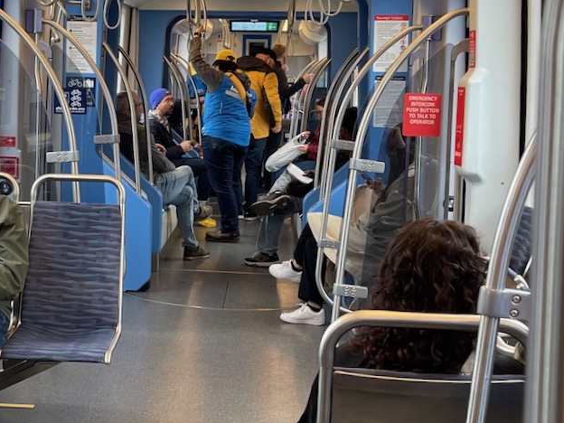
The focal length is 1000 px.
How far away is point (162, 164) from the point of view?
822cm

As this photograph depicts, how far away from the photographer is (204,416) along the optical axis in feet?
14.6

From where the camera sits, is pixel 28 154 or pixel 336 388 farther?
pixel 28 154

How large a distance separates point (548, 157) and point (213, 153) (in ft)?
26.9

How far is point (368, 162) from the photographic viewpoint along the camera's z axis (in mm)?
4660

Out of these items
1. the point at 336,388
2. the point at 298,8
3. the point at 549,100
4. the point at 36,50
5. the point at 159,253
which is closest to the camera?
the point at 549,100

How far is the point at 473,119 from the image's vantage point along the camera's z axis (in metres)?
4.97

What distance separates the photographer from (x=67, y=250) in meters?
4.28

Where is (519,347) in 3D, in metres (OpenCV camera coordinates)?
(0.49, 0.28, 2.23)

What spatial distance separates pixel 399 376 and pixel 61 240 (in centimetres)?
248

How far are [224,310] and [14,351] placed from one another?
9.24 ft

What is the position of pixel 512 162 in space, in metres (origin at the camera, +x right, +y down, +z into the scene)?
(1.09, -0.24, 5.01)

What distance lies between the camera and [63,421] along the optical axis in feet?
14.0

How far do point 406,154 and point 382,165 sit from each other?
26 centimetres

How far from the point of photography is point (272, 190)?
797 cm

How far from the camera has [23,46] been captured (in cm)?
524

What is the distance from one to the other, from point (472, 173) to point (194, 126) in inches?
320

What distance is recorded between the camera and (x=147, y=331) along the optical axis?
589 cm

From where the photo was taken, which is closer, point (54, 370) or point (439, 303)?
point (439, 303)

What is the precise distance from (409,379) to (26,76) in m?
3.52

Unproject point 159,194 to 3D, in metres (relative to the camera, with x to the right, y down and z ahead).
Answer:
(-0.91, -0.12, 7.39)

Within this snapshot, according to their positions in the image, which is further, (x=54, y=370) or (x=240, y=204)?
(x=240, y=204)

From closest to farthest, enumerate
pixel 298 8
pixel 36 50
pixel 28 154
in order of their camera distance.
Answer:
pixel 36 50
pixel 28 154
pixel 298 8
